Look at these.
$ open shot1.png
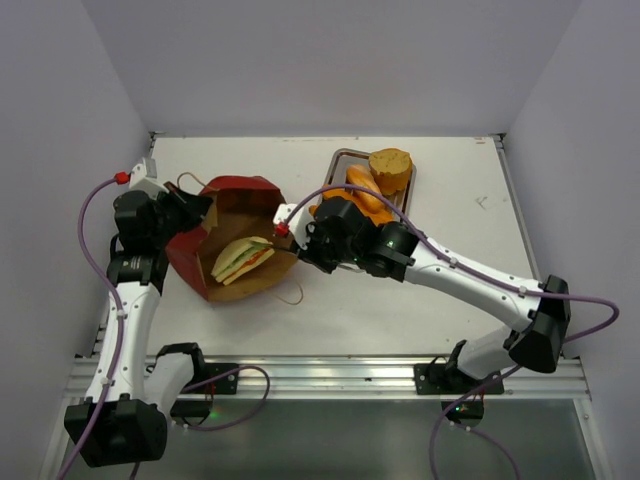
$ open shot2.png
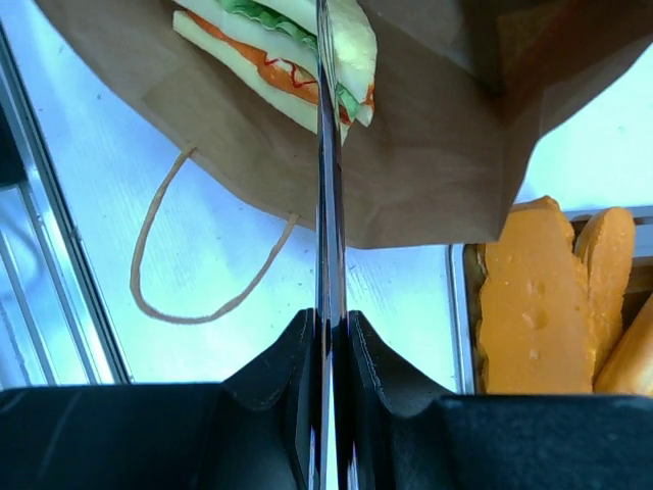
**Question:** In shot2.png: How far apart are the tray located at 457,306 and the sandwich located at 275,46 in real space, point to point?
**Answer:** Around 277 mm.

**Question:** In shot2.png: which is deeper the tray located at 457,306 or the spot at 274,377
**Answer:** The tray located at 457,306.

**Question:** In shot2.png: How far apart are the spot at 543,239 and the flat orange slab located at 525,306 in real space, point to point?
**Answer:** Around 59 mm.

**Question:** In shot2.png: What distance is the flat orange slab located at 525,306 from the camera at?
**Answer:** Around 343 mm.

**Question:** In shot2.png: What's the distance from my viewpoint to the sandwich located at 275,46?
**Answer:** Around 200 mm.

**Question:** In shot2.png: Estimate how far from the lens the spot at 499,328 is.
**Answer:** Around 354 mm.

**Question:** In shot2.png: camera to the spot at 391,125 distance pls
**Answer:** Around 336 mm.

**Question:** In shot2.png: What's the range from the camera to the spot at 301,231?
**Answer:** Around 363 mm.

